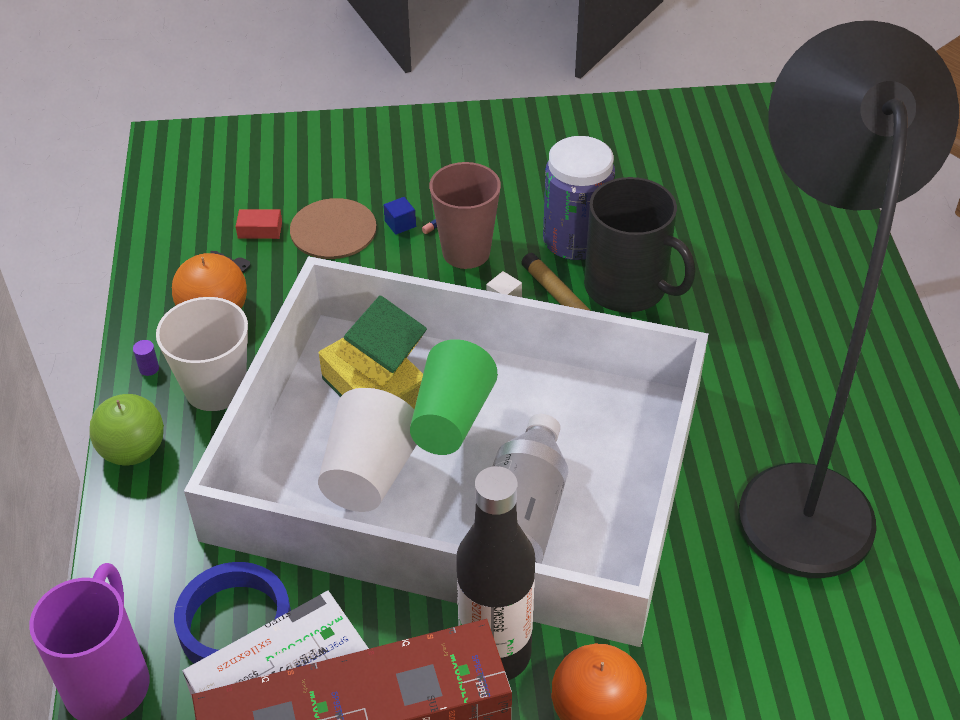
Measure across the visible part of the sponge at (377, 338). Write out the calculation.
True size ≈ 5.8 cm
Edges: (355, 322), (405, 358)
Size in the image = √((405 − 355)² + (358 − 322)²) = 62 px
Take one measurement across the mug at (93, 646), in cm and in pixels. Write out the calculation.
True size ≈ 6.9 cm
Edges: (43, 661), (134, 635)
Size in the image = √((134 − 43)² + (661 − 635)²) = 95 px
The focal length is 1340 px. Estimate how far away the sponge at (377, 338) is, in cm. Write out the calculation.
Distance = focal length × true size ÷ size in the image = 1340 × 5.8 ÷ 62 = 125.4 cm
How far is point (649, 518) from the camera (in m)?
1.202
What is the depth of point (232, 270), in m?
1.339
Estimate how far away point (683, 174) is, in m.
1.526
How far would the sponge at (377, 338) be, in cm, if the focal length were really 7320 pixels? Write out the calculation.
Distance = focal length × true size ÷ size in the image = 7320 × 5.8 ÷ 62 = 684.8 cm
